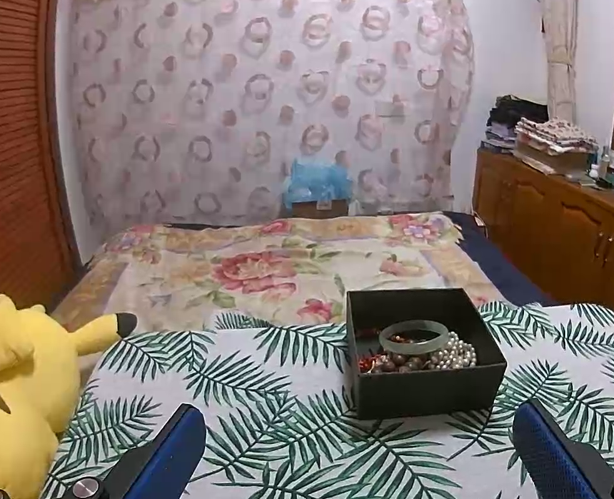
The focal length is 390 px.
how far between the point at x=231, y=65 and the point at x=206, y=15
Give it in metres. A rough figure will do.

Approx. 0.3 meters

camera to the point at x=603, y=64 distance pls
Give it in metres. A rough figure will do.

Approx. 1.4 meters

The point at x=329, y=171 is how far from the camera, in metres? A rough figure will do.

Approx. 2.1 meters

Could you estimate how far the point at x=154, y=249 is from the camera, in metres? A rough figure will do.

Approx. 1.3 meters

